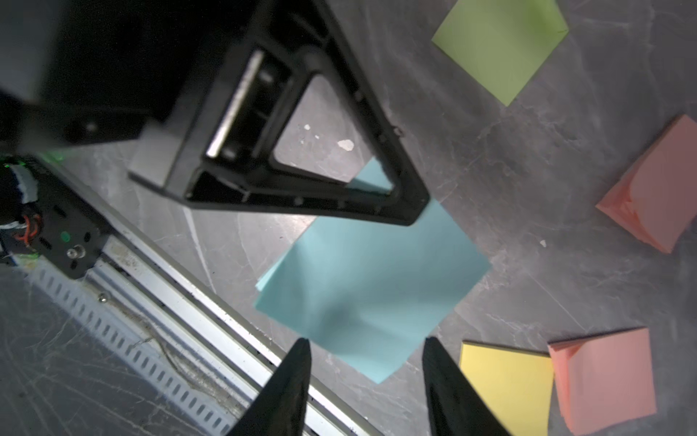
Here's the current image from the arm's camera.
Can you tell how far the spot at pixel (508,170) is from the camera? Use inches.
About 7.5 inches
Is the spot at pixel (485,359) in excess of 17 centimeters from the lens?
Yes
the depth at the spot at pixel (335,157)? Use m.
About 0.207 meters
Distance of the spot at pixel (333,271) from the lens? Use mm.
About 99 millimeters
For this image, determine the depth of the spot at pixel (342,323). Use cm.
About 10.5 centimeters
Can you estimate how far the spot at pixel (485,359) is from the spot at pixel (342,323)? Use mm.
About 180 millimeters
